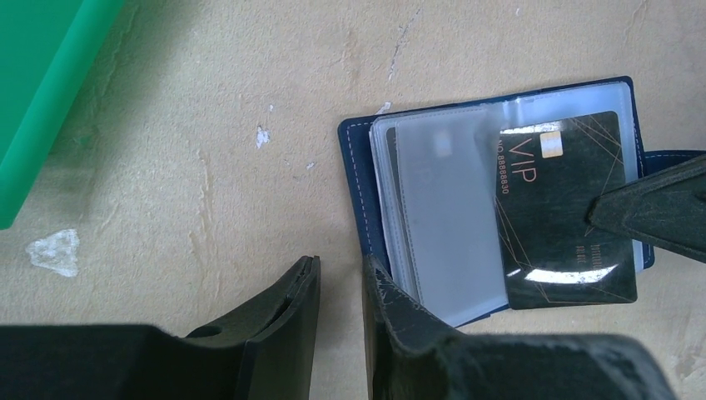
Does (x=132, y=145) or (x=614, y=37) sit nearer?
(x=132, y=145)

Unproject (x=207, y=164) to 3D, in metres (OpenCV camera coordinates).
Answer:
(-0.059, -0.015, 0.141)

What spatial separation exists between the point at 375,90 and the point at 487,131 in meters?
0.05

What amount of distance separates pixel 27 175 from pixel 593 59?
245mm

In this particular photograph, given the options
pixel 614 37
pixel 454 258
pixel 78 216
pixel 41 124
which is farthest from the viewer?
pixel 614 37

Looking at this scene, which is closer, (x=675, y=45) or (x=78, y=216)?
(x=78, y=216)

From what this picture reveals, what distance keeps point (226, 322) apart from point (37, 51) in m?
0.09

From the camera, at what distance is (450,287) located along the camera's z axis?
16.0cm

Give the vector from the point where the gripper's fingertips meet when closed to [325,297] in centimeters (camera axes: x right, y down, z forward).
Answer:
(-0.7, 1.6, 0.7)

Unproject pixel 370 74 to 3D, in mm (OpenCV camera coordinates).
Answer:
(5, -56, 157)

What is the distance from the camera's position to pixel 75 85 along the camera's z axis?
0.10 metres

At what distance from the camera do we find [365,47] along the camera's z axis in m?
0.16

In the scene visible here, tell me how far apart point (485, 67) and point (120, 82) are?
157 mm

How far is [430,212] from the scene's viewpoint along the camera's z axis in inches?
6.11

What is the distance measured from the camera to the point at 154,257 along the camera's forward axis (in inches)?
5.39

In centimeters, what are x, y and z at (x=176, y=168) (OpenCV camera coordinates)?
(-7.0, -1.3, 13.8)

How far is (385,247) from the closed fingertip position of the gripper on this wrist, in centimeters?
2.1

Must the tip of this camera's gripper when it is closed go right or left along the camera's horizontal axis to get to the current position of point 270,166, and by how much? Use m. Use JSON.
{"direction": "left", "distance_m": 0.028}

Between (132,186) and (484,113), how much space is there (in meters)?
0.15

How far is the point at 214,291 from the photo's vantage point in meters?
0.14

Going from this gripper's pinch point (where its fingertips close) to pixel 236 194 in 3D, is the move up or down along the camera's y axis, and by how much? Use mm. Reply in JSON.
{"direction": "up", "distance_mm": 29}

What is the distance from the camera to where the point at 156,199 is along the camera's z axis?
0.448 feet

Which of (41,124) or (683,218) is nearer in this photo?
(41,124)

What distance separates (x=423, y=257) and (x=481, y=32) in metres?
0.11

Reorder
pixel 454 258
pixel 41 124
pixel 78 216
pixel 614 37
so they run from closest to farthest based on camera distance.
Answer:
pixel 41 124, pixel 78 216, pixel 454 258, pixel 614 37

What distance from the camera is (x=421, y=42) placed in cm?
16.2

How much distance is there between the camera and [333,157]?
0.15m
